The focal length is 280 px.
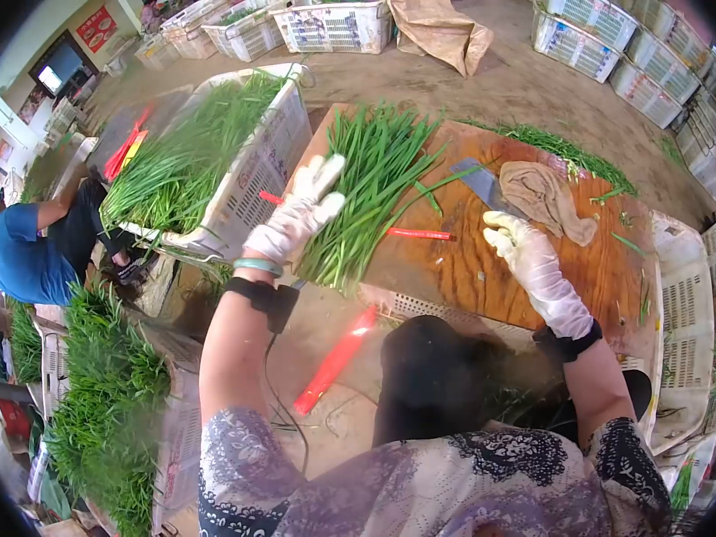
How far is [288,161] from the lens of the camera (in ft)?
2.822

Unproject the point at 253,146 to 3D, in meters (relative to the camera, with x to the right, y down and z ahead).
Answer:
(-0.274, -0.320, 0.635)

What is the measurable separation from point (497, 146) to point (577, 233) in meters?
0.248

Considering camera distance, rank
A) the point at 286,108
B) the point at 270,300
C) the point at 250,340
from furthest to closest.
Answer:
the point at 286,108 → the point at 270,300 → the point at 250,340

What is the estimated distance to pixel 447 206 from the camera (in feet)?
1.500

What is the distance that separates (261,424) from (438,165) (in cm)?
50.1

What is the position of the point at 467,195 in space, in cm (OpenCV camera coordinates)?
(20.0, -13.4, 46.2)

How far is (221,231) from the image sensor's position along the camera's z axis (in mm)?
618

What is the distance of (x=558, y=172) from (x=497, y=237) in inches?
12.74

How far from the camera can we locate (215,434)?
0.200m

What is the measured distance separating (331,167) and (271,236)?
0.142 meters

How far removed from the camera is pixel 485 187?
46.0 centimetres

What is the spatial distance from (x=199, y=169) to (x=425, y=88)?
1.016 meters

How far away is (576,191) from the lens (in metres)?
0.437

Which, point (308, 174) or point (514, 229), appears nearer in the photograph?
point (514, 229)

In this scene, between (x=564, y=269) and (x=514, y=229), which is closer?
(x=514, y=229)

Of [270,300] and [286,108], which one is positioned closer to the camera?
[270,300]

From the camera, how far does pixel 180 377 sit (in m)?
0.453

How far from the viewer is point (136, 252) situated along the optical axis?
2.691 feet

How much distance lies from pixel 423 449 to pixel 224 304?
0.912 feet

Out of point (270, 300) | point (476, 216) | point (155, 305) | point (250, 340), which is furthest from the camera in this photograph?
point (155, 305)

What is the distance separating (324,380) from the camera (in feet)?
2.436

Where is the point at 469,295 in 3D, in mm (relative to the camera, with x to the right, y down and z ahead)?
(177, 44, 411)
